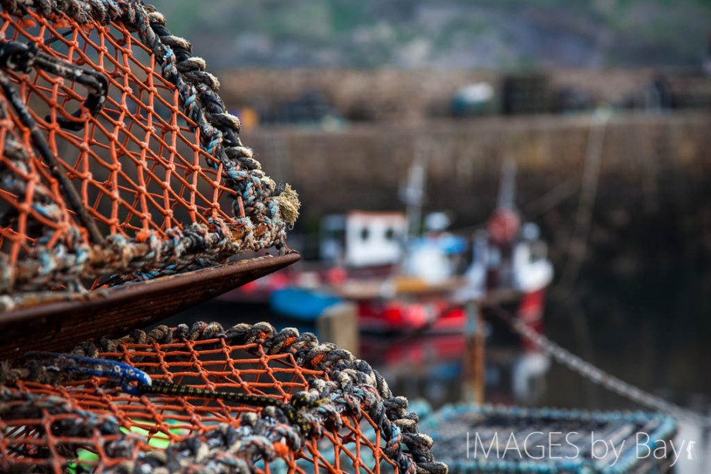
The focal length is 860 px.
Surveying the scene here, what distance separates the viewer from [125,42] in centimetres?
189

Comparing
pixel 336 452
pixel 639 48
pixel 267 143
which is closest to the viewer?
pixel 336 452

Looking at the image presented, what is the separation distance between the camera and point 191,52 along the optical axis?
1955 millimetres

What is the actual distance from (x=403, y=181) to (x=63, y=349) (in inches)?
692

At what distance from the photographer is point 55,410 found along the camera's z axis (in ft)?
4.74

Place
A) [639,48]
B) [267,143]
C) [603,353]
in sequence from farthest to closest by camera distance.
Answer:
1. [639,48]
2. [267,143]
3. [603,353]

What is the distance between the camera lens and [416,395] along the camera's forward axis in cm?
1166

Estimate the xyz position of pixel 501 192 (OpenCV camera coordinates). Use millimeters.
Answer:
(3331, -1020, 19609)

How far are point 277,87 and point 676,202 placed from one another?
1029 centimetres

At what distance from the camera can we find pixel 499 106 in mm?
22969

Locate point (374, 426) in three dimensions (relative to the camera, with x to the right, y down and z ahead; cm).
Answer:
(4, 39, 177)

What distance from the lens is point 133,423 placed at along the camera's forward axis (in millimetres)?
1524

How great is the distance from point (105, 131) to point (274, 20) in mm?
33594

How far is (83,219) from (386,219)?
52.0 feet

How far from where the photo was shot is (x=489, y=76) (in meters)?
23.6

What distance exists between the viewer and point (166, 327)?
1.99 meters

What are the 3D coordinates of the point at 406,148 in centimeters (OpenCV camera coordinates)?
(115, -200, 1936)

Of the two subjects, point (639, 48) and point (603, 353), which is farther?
point (639, 48)

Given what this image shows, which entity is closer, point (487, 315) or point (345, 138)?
point (487, 315)

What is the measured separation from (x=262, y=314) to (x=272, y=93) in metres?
8.19

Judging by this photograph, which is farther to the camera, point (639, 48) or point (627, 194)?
point (639, 48)

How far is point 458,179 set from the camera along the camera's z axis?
1950cm

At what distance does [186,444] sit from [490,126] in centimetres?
1924
